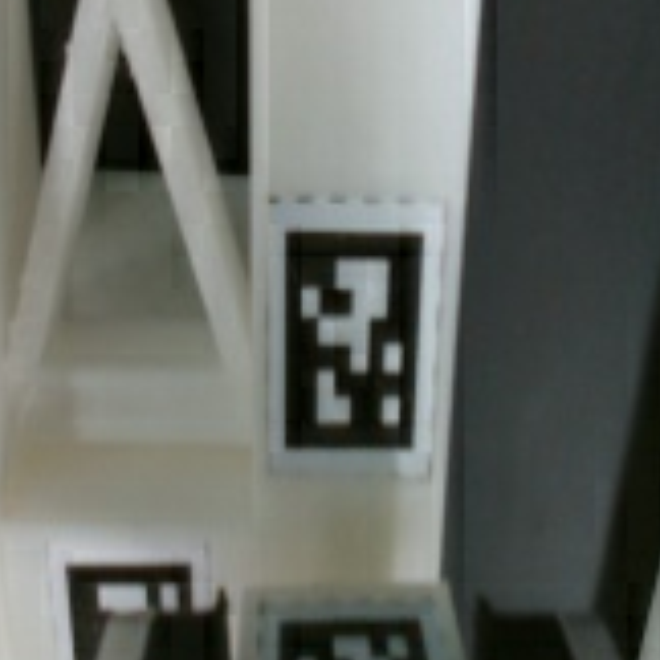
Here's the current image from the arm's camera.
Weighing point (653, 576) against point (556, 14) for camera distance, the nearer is point (556, 14).
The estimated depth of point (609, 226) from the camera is 7.9 inches.
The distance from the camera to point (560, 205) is 7.8 inches.
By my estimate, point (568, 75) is 7.4 inches from the camera.
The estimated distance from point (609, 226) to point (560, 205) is 0.6 inches.
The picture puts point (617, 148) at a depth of 7.7 inches.
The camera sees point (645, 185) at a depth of 7.8 inches.
